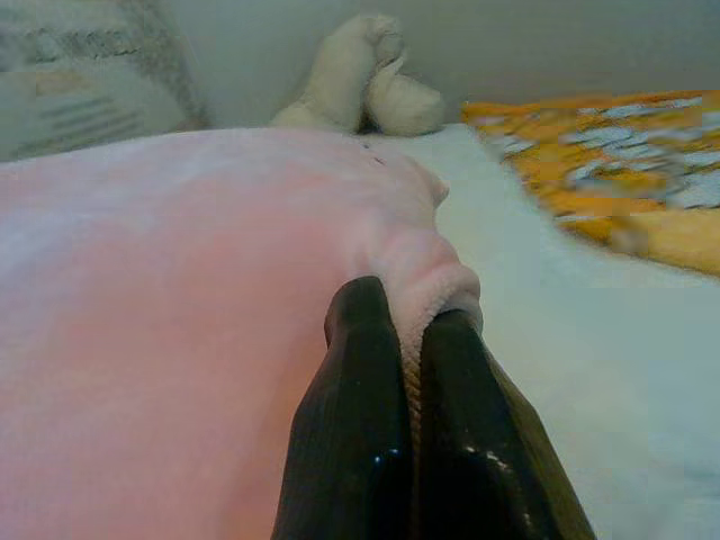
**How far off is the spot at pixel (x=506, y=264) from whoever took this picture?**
About 501 mm.

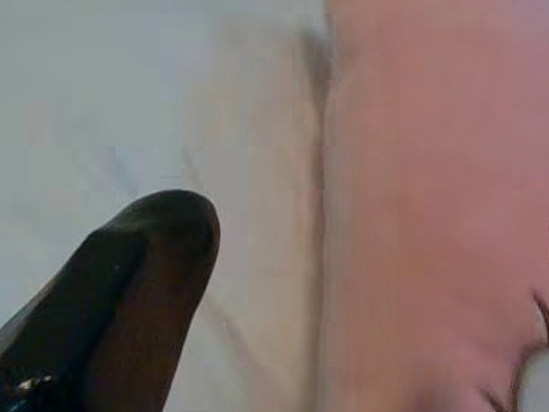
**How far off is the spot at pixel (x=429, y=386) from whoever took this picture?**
About 193 mm.

